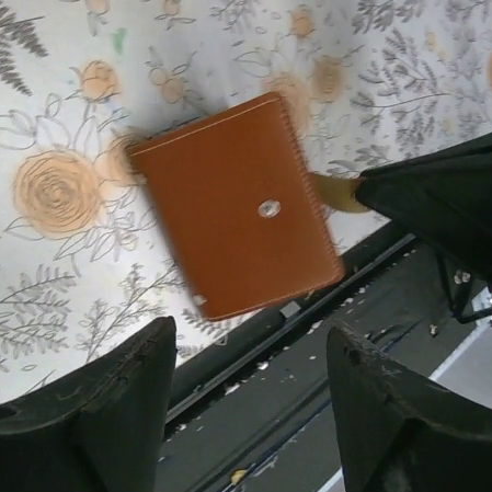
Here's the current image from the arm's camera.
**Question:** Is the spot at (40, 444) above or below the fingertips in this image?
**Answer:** Below.

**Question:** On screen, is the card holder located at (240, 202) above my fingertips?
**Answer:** Yes.

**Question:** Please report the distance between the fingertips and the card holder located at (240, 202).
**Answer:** 99 mm.

